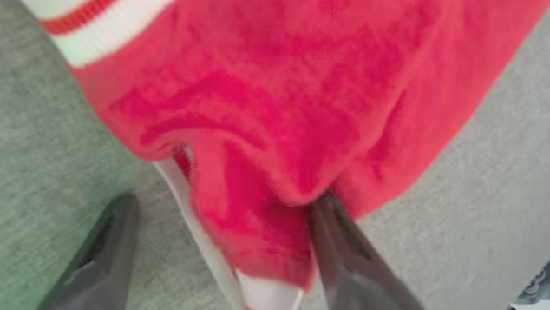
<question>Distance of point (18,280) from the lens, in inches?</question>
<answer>Depth: 3.2 inches.</answer>
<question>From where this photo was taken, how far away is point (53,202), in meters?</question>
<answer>Approximately 0.082 meters.</answer>
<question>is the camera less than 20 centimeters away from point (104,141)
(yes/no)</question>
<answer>yes</answer>
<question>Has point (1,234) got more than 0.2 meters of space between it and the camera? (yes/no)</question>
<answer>no</answer>
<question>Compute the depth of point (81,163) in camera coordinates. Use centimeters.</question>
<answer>That's 8.3 centimeters.</answer>
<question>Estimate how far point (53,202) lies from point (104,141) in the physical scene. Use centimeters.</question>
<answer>It comes to 1.6 centimeters.</answer>
